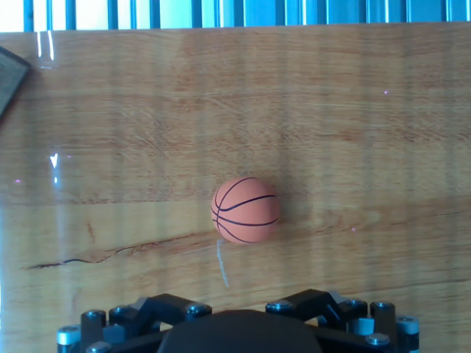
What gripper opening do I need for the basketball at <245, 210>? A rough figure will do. 6 cm
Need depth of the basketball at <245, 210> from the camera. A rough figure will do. 37 cm
